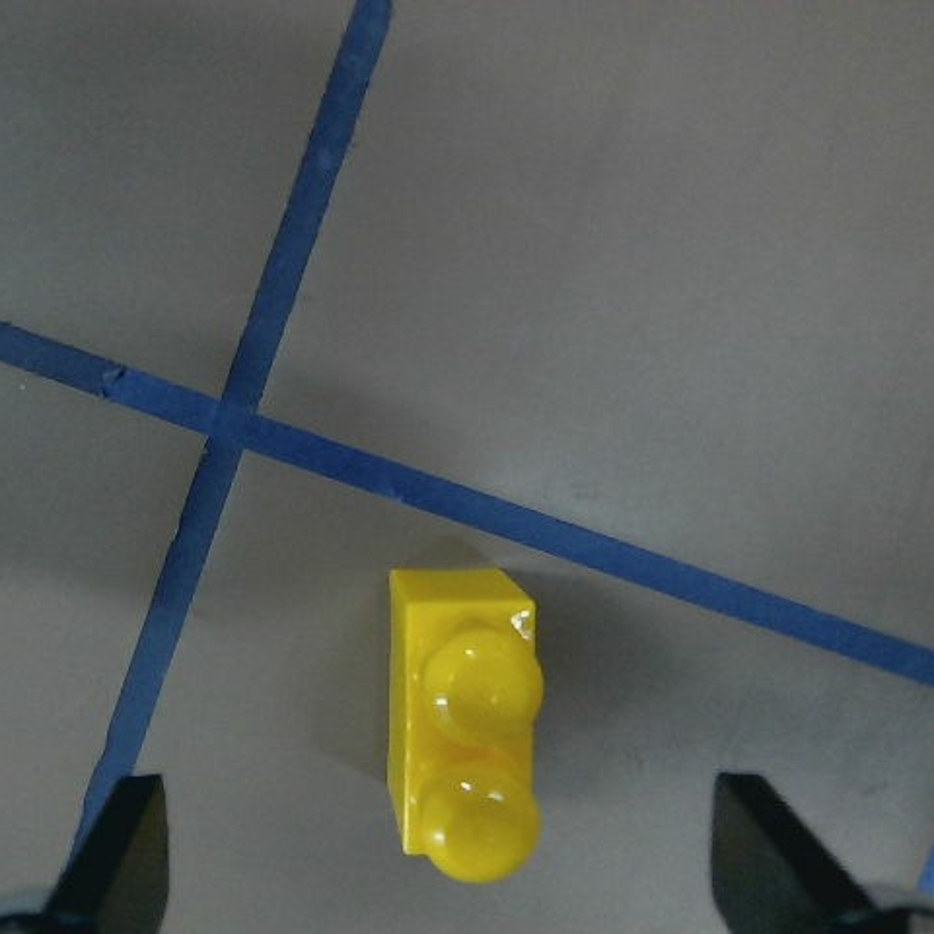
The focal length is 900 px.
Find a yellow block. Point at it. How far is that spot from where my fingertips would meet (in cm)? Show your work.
Where the fingertips would meet: at (444, 794), depth ≈ 16.0 cm
Yellow block: at (467, 676), depth ≈ 19.6 cm
Forward = object depth - fingertip depth = 19.6 - 16.0 = 3.6 cm
Right of the fingertips ≈ 0.8 cm
Down from the fingertips ≈ -1.3 cm
Total distance = √(forward² + right² + down²) = √(3.6² + 0.8² + (-1.3)²) = 3.9 cm
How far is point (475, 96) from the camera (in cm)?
23.8
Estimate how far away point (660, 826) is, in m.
0.260
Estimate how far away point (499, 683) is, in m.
0.196
